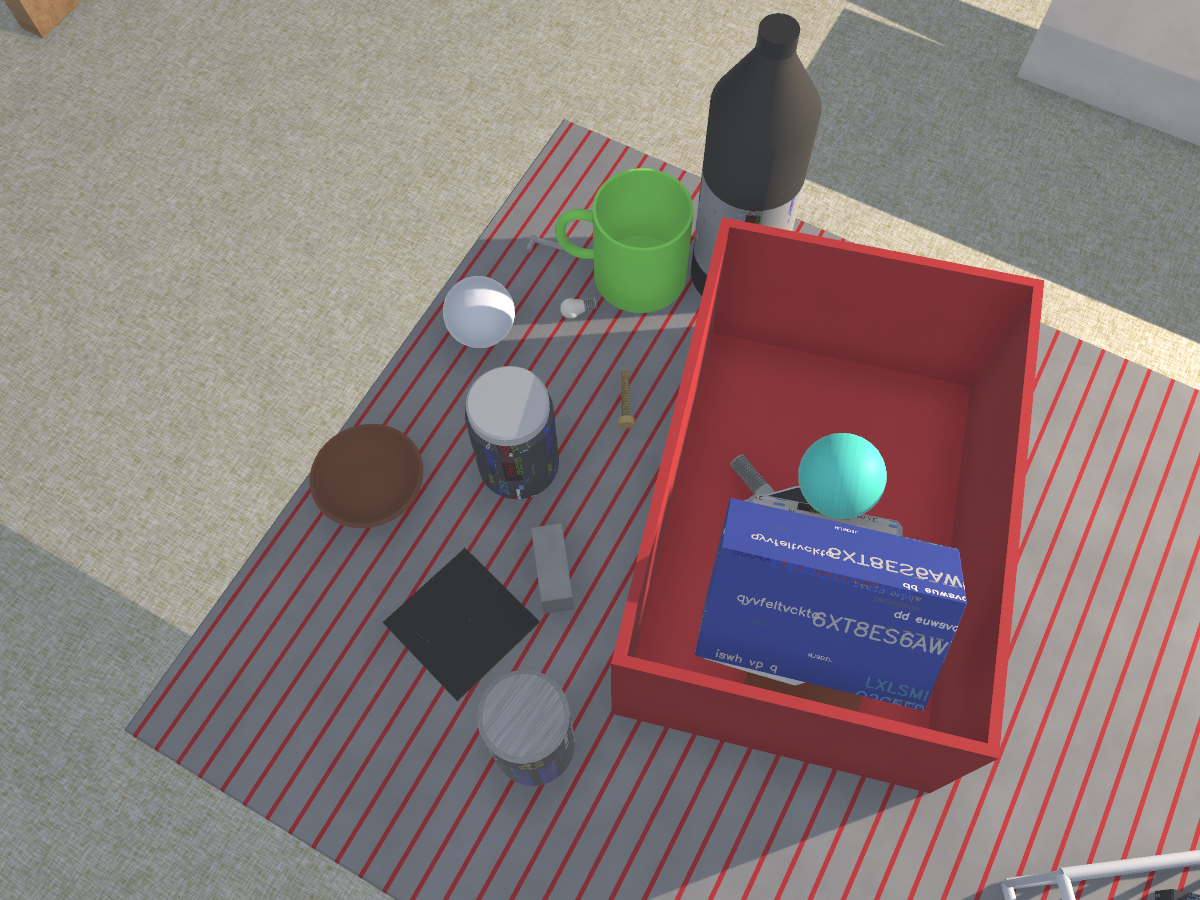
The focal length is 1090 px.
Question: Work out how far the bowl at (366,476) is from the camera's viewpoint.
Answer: 98.0 centimeters

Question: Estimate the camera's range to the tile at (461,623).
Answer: 92.3 centimeters

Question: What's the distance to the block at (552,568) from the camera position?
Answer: 90.8 centimeters

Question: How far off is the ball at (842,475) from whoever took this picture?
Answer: 81.2 centimeters

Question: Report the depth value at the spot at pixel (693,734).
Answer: 88.5 centimeters

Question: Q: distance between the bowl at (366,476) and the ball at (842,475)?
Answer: 42.5 centimeters

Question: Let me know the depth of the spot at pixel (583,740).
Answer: 88.4 centimeters

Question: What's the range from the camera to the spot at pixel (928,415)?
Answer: 100.1 centimeters

